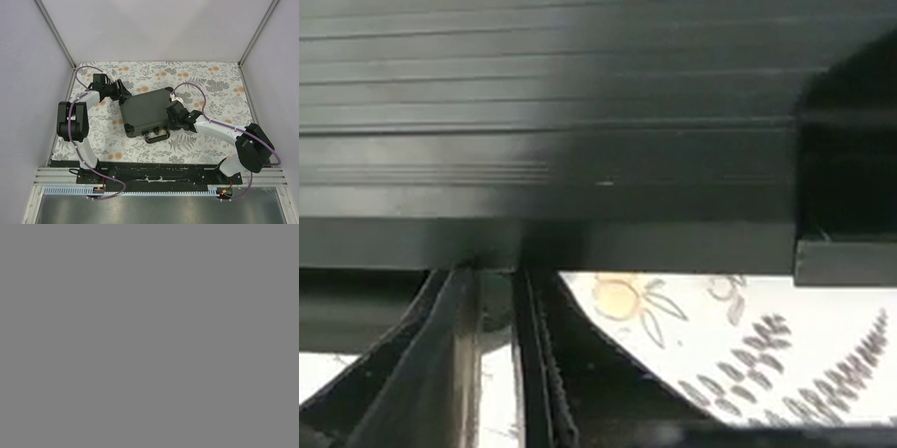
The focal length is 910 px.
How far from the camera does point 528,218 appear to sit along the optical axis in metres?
0.124

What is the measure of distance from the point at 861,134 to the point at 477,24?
0.050 metres

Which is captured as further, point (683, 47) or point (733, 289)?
point (733, 289)

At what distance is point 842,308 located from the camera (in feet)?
0.683

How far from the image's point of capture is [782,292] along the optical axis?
0.209m

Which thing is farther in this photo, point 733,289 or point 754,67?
point 733,289

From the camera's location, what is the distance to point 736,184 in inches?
4.70

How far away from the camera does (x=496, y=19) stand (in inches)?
4.54

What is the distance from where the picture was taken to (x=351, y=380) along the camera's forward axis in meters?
0.089

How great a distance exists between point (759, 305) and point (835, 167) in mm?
97

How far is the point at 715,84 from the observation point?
0.116 metres

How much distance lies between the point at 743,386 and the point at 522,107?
0.396 feet

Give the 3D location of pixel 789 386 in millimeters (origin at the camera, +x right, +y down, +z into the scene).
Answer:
(44, 37, 217)

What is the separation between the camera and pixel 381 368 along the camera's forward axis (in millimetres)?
92

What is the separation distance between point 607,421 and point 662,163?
0.047 meters

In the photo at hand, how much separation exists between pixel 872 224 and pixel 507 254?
0.160 feet

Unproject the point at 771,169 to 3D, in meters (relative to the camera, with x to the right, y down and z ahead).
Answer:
(0.022, -0.007, 0.118)

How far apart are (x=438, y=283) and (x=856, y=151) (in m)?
0.057

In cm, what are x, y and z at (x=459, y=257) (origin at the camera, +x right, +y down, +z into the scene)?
(-2.0, 0.5, 12.9)

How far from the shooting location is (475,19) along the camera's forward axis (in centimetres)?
11.5
